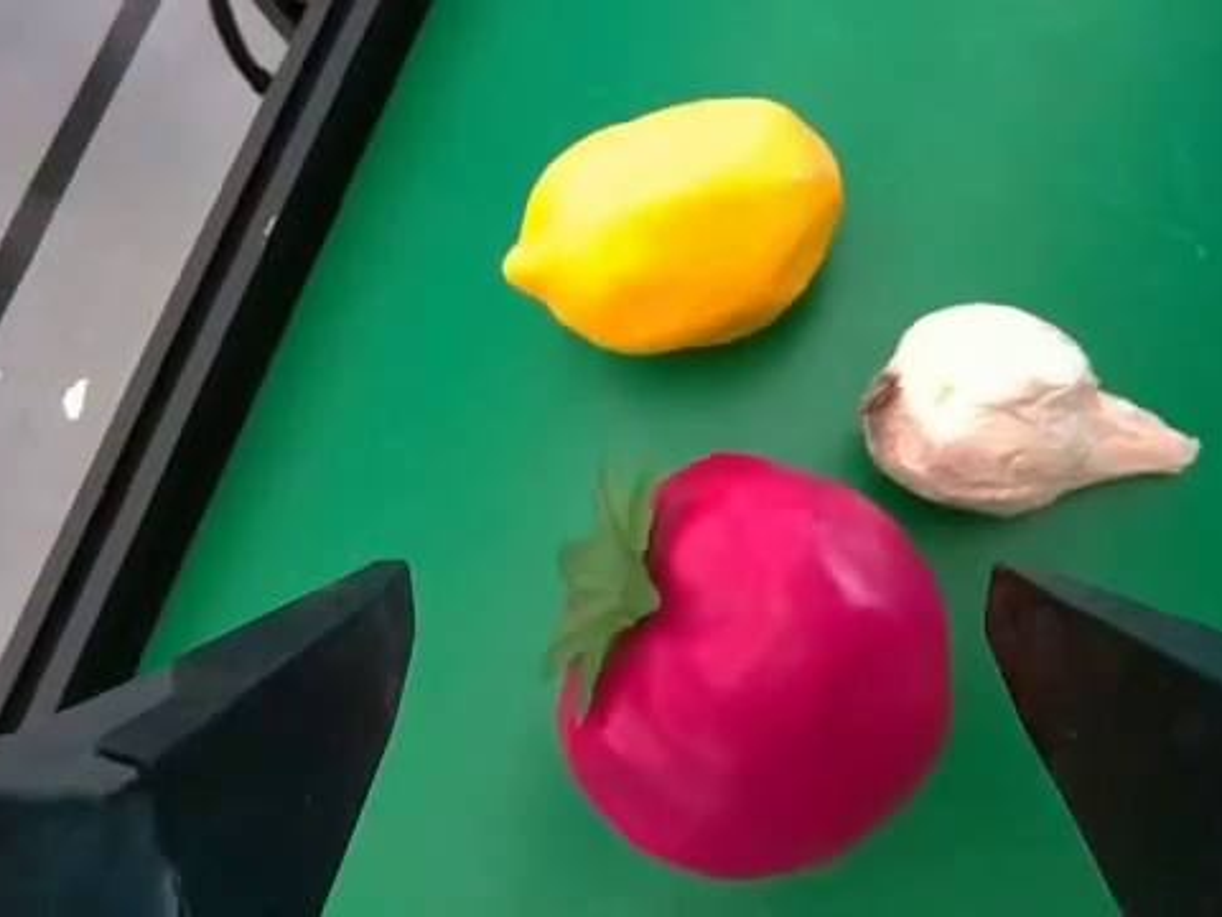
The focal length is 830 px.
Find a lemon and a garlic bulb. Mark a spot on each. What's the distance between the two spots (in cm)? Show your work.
Lemon: pixel (665, 255), depth ≈ 15.3 cm
Garlic bulb: pixel (994, 424), depth ≈ 14.0 cm
Gap across the image ≈ 6.4 cm
Depth gap = 15.3 - 14.0 = 1.3 cm
Straight-line distance = sqrt(gap across the image^2 + depth gap^2) = sqrt(6.4^2 + 1.3^2) = 6.5 cm
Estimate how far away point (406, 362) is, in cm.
20.4
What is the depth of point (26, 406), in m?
1.236
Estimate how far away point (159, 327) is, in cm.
20.0
